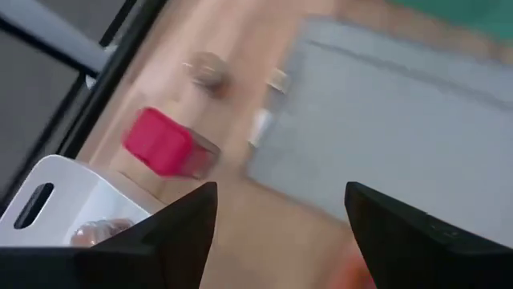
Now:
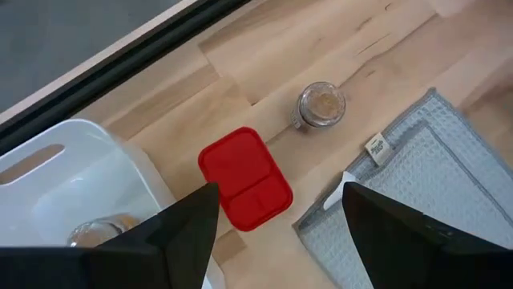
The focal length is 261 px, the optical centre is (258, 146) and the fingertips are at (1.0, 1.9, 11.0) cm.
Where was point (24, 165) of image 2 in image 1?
[35, 212]
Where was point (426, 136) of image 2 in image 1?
[315, 51]
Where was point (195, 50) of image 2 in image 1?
[126, 86]
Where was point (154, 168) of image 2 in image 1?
[130, 182]
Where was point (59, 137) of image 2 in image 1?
[46, 176]
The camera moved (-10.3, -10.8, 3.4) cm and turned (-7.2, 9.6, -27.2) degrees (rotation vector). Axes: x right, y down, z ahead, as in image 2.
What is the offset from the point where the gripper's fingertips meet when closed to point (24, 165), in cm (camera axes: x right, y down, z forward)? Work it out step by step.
Same point in image 1: (35, 212)
Lens distortion: small
With the camera's turn undone = (35, 212) rotated by (7.2, -9.6, 27.2) degrees = (-53, 48)
Shift in y = 48 - 165 = -117 px
Pixels from centre = 48 - 146 = -98 px
Depth = (focal length · move down - pixels from centre · move ahead) / shift = (261 · (-10.8) - (-98) · 3.4) / (-117) = (-2818.8 - (-333.2)) / (-117) = -2485.6 / (-117) = 21.2 cm
Right of the camera ≈ -19.3 cm
Down from the camera ≈ 1.6 cm
Offset = (right, down, depth) - fingertips = (-19.3, 1.6, 21.2) - (1.0, 1.9, 11.0) = (-20.3, -0.3, 10.2) cm
Between the fingers? no
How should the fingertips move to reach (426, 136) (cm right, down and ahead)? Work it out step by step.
Same point in image 1: (315, 51)
Lens distortion: small
With the camera's turn undone = (315, 51) rotated by (7.2, -9.6, 27.2) degrees = (318, 45)
Shift in x = 318 - 426 = -108 px
Pixels from centre = 318 - 258 = 60 px
Depth = (focal length · move right - pixels from centre · move ahead) / shift = (261 · (-10.3) - 60 · 3.4) / (-108) = (-2688.3 - 204) / (-108) = -2892.3 / (-108) = 26.8 cm
Right of the camera ≈ 17.4 cm
Down from the camera ≈ -1.0 cm
Offset = (right, down, depth) - fingertips = (17.4, -1.0, 26.8) - (1.0, 1.9, 11.0) = (16.4, -2.9, 15.8) cm
Between the fingers? no
